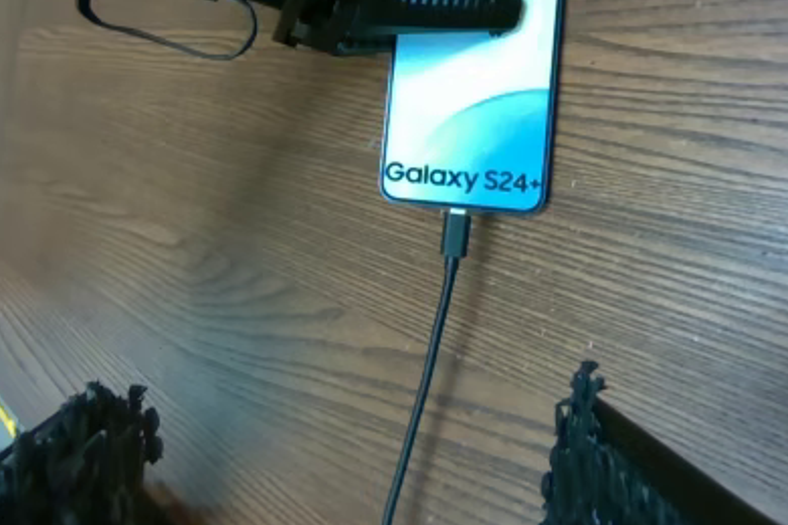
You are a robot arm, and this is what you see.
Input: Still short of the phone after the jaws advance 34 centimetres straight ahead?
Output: no
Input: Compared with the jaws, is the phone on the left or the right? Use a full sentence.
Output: To center on the phone, the arm must translate right.
